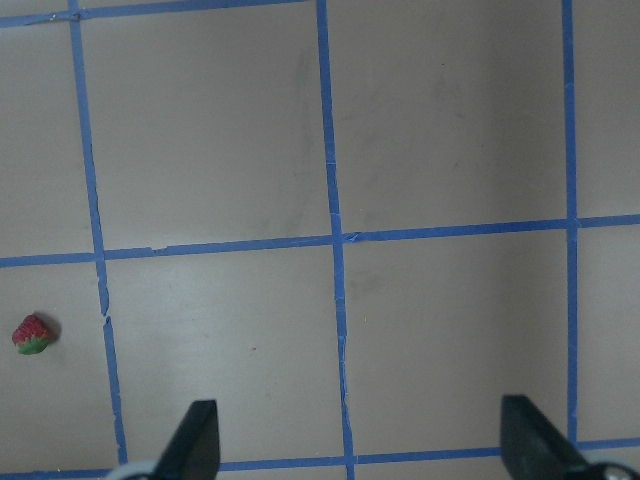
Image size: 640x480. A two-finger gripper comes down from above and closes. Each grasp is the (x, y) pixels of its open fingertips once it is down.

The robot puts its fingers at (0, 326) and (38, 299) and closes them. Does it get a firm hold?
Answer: No

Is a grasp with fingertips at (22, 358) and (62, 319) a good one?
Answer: Yes

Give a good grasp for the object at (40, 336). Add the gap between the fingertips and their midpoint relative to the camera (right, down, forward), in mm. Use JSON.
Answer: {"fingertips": [[18, 316], [54, 351]], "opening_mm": 51, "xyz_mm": [-294, 95, 477]}

